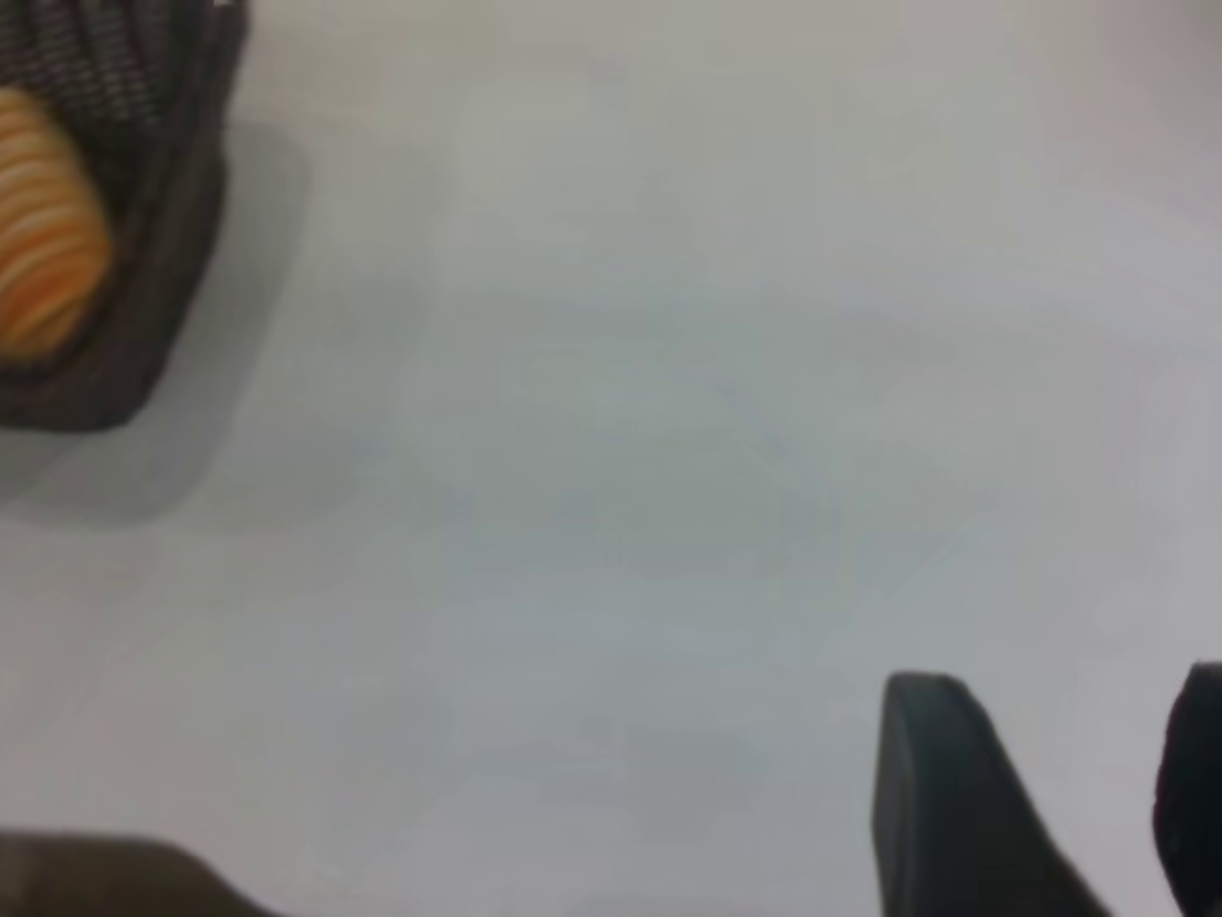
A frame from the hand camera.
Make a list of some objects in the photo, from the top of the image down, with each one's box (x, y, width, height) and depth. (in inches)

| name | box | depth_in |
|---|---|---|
| dark mesh basket | [0, 0, 248, 432] | 19.0 |
| orange bread roll | [0, 88, 113, 271] | 16.4 |

